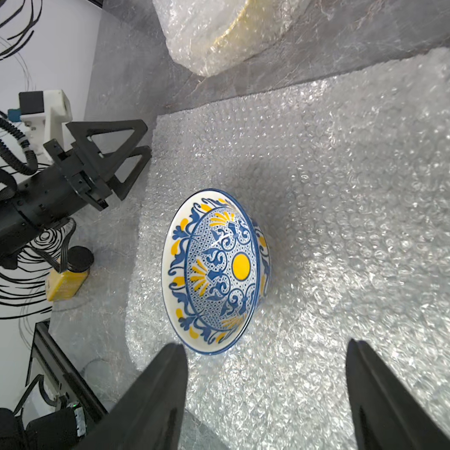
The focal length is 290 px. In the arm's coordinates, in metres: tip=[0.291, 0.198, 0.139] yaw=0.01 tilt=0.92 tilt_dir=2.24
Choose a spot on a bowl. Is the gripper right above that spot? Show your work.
Bowl: pixel (214, 254)
Going straight down, the gripper lands at: (387, 308)
Gap right in the picture ≈ -0.156 m
Gap up in the picture ≈ 0.034 m
Picture right, in the arm's axes = (cos(yaw), sin(yaw)) = (cos(0.01), sin(0.01)) = (1.000, 0.010)
Picture up, in the arm's axes = (-sin(yaw), cos(yaw)) = (-0.010, 1.000)
Move = gap right × picture right + gap up × picture up = -0.156 × (1.000, 0.010) + 0.034 × (-0.010, 1.000) = (-0.156, 0.032) m
Target = tip + move = (0.291, 0.198) + (-0.156, 0.032) = (0.135, 0.230) m
Distance to move = √((-0.156)² + 0.032²) = 0.159 m
Lined up (within 0.02 m)? 0.159 ≥ 0.02, so no
